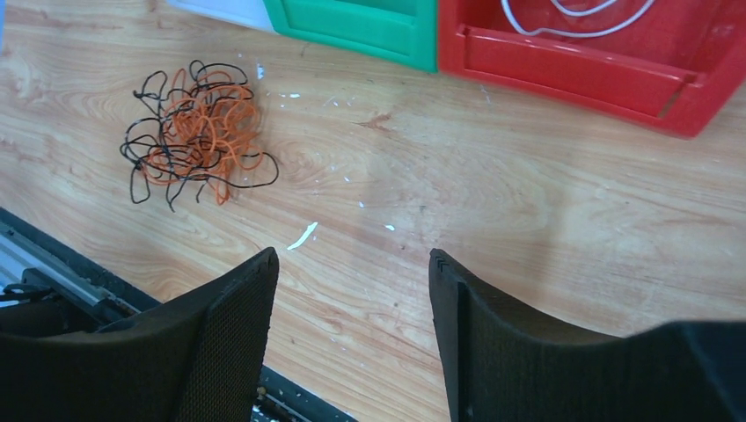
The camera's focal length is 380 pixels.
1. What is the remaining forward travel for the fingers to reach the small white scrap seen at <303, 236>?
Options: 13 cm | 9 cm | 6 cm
9 cm
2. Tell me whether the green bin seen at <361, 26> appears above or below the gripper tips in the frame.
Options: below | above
above
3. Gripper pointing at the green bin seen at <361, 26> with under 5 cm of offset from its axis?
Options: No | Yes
Yes
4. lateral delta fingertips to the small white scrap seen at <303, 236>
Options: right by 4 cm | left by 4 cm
left by 4 cm
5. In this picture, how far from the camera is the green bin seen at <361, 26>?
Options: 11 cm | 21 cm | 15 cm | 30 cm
21 cm
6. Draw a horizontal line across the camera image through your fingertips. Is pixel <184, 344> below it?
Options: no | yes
yes
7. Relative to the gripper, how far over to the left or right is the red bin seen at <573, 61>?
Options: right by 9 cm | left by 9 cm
right by 9 cm
